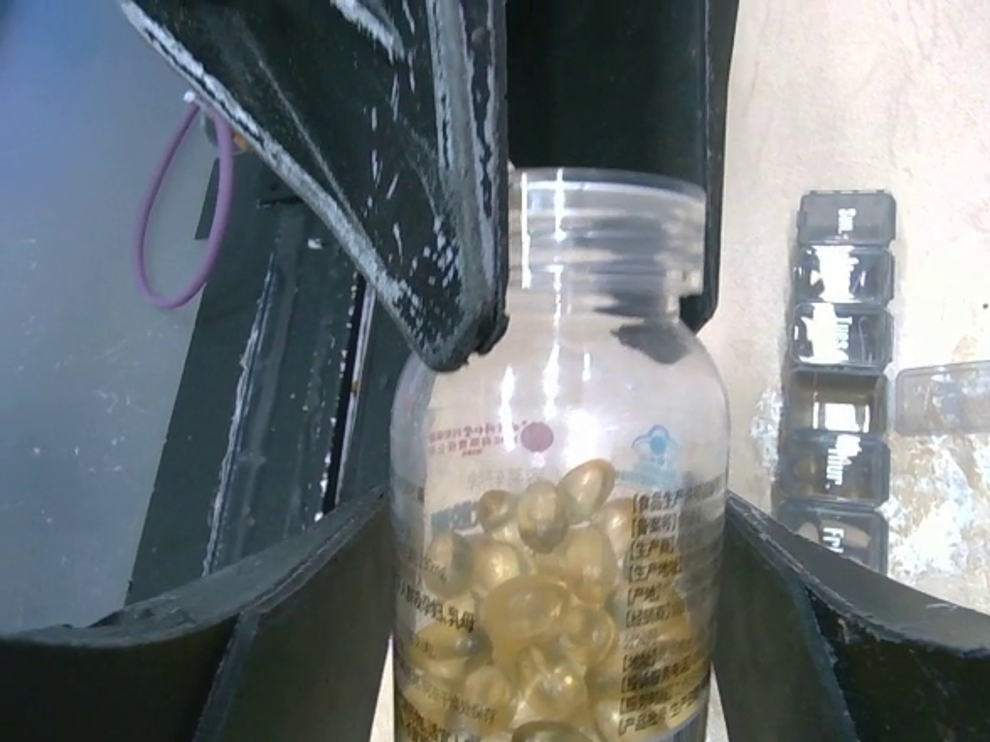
the grey pill-organiser containers at column 837, row 387 distance (gripper tips) (m) ... 0.18
